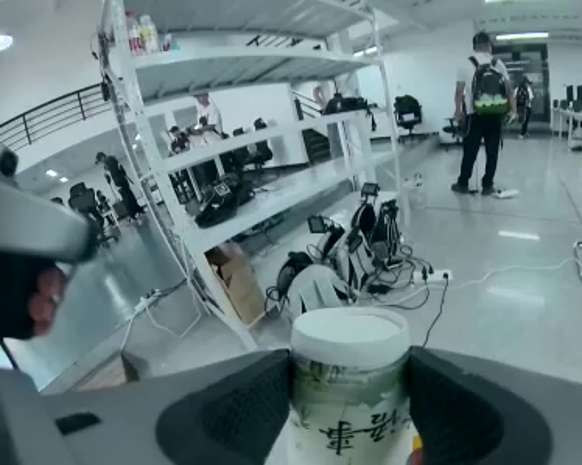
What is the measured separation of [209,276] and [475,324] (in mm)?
1313

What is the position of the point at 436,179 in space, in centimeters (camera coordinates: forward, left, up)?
(285.2, -201.8, 77.9)

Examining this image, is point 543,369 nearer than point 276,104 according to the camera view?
Yes

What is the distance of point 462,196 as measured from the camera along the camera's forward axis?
2.165m

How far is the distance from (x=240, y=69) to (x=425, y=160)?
3.884 metres

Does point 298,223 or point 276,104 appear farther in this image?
point 276,104

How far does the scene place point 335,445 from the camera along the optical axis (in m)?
0.078

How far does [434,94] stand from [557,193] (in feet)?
13.478

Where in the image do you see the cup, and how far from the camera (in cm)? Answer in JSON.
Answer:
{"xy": [349, 375], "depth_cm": 7.8}

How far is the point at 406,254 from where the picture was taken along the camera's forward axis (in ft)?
5.227

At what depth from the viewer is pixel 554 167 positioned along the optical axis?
6.901 feet

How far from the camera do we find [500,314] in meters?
0.852

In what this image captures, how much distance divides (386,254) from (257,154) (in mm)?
3625

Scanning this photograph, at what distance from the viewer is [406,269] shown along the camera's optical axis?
4.723ft

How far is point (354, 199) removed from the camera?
100.16 inches

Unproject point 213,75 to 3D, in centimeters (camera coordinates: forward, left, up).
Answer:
(129.6, 50.1, 93.4)

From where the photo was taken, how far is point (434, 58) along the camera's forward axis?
13.151 ft

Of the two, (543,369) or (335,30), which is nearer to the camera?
(543,369)
